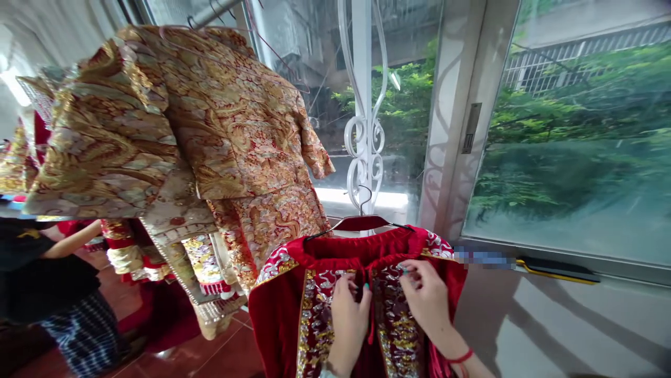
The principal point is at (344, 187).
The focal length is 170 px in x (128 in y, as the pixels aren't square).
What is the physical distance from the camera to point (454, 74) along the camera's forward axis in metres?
0.457

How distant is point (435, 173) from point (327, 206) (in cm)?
54.5

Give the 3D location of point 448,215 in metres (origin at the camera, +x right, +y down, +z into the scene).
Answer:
(0.404, 0.146, 0.653)

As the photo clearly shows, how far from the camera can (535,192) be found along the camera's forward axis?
188.0 cm

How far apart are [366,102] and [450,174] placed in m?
0.446

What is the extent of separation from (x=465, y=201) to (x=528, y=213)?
201 mm

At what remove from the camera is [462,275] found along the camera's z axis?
0.413 meters

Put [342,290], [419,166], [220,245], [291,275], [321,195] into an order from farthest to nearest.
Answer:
[321,195]
[419,166]
[220,245]
[291,275]
[342,290]

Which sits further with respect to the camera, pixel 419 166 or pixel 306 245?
pixel 419 166

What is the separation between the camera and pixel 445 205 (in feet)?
2.103

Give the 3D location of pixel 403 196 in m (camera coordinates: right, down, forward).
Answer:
(0.455, 0.099, 1.306)

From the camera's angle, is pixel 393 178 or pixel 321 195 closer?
pixel 393 178

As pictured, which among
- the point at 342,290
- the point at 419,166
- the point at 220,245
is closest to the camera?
the point at 342,290

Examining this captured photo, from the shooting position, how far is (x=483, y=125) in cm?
49.1

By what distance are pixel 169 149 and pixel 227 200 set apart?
0.595 ft

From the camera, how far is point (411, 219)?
0.735m

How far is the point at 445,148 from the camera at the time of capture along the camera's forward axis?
0.555 meters

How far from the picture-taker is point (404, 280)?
0.986 ft

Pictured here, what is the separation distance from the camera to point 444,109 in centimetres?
50.7

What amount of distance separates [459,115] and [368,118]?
0.345 m

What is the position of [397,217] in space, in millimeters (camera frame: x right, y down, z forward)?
(244, 187, 777)

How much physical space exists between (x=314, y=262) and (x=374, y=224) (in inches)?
6.70

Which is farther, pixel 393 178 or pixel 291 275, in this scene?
pixel 393 178
